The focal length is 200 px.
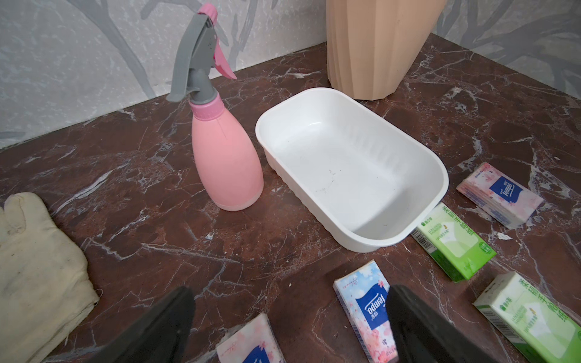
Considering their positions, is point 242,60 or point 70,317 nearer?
point 70,317

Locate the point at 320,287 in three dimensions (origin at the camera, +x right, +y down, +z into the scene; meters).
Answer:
(0.037, 0.119, 0.240)

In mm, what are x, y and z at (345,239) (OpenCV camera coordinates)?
(63, 64, 232)

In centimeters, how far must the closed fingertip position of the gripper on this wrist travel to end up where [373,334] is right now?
15.1

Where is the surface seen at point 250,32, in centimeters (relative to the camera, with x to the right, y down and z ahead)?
(-9.7, -34.3, 50.6)

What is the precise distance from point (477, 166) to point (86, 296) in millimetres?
563

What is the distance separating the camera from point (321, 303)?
0.231 meters

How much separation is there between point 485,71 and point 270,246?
615mm

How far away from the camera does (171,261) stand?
262 mm

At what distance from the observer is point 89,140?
1.278 ft

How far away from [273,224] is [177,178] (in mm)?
178

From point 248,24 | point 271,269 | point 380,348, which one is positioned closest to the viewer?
point 380,348

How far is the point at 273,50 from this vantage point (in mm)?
561

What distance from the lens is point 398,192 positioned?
0.302m

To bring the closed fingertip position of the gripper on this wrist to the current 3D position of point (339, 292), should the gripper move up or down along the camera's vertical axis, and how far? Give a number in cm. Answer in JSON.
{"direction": "down", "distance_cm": 6.2}

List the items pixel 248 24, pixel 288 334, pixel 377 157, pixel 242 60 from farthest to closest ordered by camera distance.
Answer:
pixel 242 60 → pixel 248 24 → pixel 377 157 → pixel 288 334

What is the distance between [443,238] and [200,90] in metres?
0.300

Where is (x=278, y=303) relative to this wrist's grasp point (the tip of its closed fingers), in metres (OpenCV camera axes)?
(-0.013, 0.082, 0.137)

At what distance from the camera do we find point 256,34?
0.517 m

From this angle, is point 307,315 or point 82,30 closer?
point 307,315

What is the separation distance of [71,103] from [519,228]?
803 mm

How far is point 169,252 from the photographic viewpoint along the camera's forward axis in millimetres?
268

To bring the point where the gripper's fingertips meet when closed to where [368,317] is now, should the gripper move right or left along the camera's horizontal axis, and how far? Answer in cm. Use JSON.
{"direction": "right", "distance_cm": 7.7}

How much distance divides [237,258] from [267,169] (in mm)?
136

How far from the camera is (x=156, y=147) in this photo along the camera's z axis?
0.373 metres

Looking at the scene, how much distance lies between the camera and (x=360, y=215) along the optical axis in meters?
0.285
